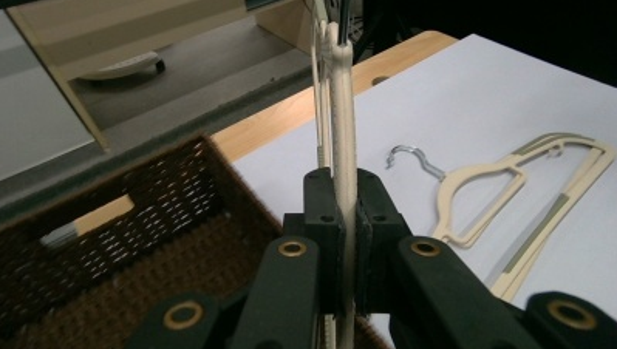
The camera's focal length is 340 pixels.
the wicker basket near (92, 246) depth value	32.8 centimetres.
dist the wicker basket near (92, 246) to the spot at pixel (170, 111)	135.4 centimetres.
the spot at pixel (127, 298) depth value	33.9 centimetres.
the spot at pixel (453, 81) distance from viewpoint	59.4 centimetres.
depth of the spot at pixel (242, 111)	154.5 centimetres.
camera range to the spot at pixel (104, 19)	116.4 centimetres.
